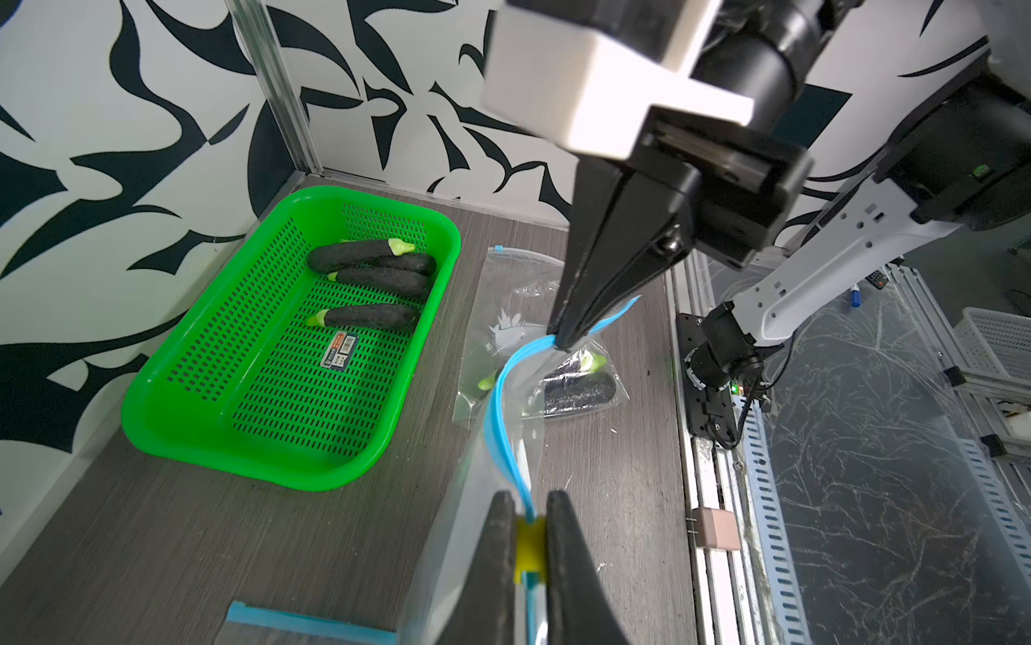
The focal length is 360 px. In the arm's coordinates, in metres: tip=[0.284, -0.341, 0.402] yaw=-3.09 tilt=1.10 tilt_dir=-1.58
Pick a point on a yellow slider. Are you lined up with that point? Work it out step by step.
Yellow slider: pixel (530, 545)
Spot straight below the gripper: (524, 514)
Error right in the image ≈ 0.000 m
Error up in the image ≈ -0.007 m
Image right, in the arm's axes = (cos(yaw), sin(yaw)) = (cos(-3.09), sin(-3.09)) = (-0.999, -0.052)
Image up, in the arm's axes = (-sin(yaw), cos(yaw)) = (0.052, -0.999)
Move = error right × image right + error up × image up = 0.000 × (-0.999, -0.052) + (-0.007) × (0.052, -0.999) = (0.000, 0.007) m
New position = tip + move = (0.284, -0.341) + (0.000, 0.007) = (0.284, -0.334) m
Length of the move = √(0.000² + 0.007²) = 0.007 m
Lined up (within 0.02 m)? 0.007 < 0.02, so yes
